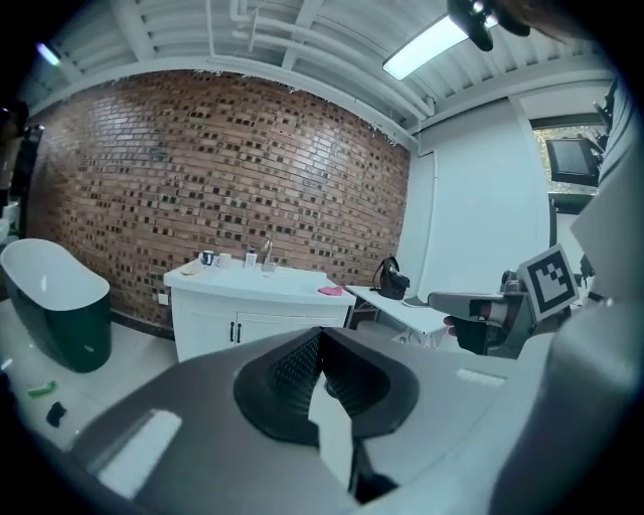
Comparing the vanity at column 248, row 301 and the spot at pixel column 244, row 239, the more distant object is the spot at pixel column 244, row 239.
The depth at the spot at pixel column 240, row 156 is 930 mm.
The z-distance from the camera to the spot at pixel column 238, row 265 is 1029 mm.
The spot at pixel column 448, row 176 has a depth from the camera of 1183 mm.
Along the optical axis, the spot at pixel column 350, row 224 lies beyond the spot at pixel column 257, row 183 by 377 mm.
Looking through the camera, the spot at pixel column 194, row 165 is about 805 mm away.
